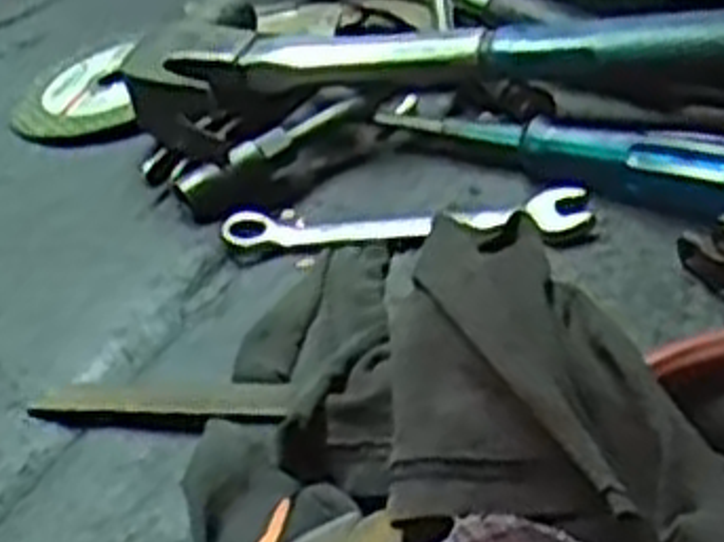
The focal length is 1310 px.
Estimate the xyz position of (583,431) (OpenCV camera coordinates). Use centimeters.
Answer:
(5.7, 4.1, 33.2)

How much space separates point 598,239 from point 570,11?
0.148 metres

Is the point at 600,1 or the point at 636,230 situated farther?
the point at 600,1

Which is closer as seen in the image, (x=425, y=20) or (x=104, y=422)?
(x=104, y=422)

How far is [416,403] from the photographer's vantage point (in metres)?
0.350

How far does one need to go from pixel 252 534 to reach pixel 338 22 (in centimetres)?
34.4

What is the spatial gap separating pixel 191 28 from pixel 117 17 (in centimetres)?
17.1

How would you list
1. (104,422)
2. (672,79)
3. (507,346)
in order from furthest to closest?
(672,79) → (104,422) → (507,346)

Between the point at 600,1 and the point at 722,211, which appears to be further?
the point at 600,1

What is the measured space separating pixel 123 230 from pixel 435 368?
0.741 feet

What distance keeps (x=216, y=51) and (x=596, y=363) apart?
28.4 cm

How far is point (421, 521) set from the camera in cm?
34.5

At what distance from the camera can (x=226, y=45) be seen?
58.9 centimetres

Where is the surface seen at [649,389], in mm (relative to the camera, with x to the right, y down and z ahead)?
(77, 32, 345)

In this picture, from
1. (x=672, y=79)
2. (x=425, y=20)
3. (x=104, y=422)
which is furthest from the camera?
(x=425, y=20)

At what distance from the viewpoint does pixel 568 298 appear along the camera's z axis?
0.374 meters

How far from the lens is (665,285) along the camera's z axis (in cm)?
45.2

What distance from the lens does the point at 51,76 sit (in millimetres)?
680

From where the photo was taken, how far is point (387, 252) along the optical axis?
1.654 feet

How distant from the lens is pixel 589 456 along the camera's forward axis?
1.083 ft

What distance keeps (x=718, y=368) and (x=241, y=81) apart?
278 millimetres

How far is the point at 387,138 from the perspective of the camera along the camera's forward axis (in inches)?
22.82

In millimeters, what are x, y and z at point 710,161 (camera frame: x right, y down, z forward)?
(126, -40, 468)
